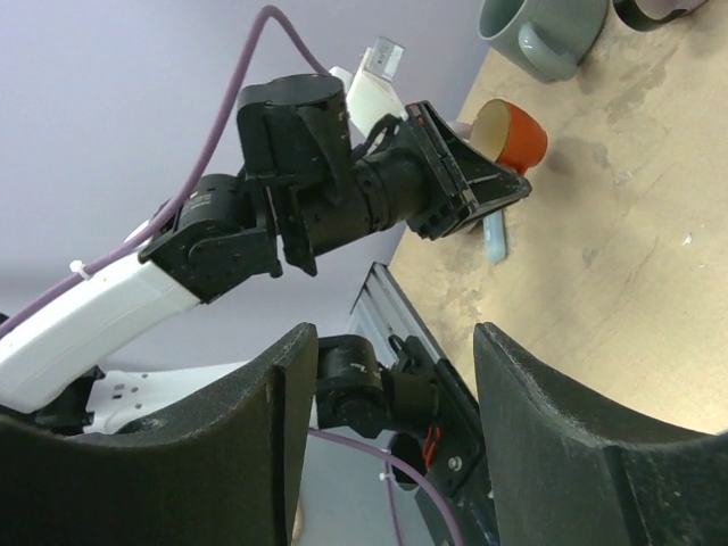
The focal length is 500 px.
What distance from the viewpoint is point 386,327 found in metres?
0.701

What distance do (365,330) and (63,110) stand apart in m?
0.470

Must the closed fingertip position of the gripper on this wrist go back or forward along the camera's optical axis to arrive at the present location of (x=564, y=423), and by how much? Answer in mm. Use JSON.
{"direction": "back", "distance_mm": 78}

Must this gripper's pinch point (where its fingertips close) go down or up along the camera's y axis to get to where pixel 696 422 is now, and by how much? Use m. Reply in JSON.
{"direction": "down", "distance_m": 0.076}

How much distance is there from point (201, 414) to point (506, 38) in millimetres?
479

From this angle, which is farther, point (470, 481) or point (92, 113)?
point (92, 113)

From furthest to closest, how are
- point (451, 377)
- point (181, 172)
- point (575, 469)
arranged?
point (181, 172)
point (451, 377)
point (575, 469)

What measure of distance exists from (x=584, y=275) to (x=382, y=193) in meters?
0.185

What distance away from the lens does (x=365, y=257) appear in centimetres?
77.8

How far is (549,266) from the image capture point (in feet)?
1.447

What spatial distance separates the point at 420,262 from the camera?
26.17 inches

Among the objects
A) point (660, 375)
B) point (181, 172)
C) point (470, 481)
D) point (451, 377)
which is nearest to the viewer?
point (660, 375)

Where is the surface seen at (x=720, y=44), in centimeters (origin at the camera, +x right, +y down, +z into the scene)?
(25.9, -16.6, 34.0)

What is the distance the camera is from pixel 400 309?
26.40 inches

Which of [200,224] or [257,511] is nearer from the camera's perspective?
[257,511]

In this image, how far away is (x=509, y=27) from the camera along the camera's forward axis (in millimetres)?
448

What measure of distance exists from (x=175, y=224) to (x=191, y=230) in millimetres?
21

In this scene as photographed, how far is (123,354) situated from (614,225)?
0.687 meters

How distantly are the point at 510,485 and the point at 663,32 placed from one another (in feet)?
1.429

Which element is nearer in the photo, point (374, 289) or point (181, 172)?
point (181, 172)

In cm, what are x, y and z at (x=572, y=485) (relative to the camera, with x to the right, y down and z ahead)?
(2.8, 2.8, 6.3)

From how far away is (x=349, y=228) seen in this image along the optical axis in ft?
1.164

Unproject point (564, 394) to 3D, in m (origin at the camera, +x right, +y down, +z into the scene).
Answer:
(0.037, 0.022, 0.087)

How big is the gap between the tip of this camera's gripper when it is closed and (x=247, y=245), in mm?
208

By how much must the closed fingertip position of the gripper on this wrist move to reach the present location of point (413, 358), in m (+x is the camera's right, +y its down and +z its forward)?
(0.051, 0.086, 0.441)

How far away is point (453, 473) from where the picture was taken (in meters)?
0.474

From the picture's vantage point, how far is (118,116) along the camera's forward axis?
23.90 inches
